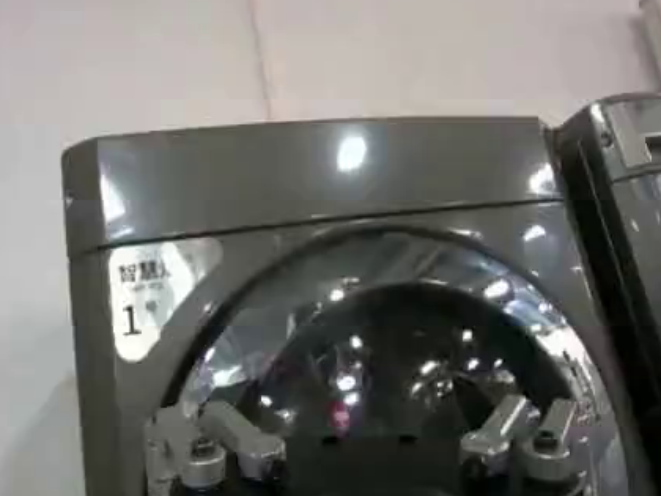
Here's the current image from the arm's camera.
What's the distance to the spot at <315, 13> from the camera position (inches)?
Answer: Approximately 61.7 inches.
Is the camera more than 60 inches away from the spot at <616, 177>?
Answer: No.
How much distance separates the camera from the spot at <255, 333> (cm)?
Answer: Maybe 53.8 centimetres.
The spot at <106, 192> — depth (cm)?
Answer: Approximately 55.8 centimetres.
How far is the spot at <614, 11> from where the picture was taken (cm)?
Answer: That's 200.4 centimetres.
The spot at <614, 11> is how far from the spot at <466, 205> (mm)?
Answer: The distance is about 1833 millimetres.
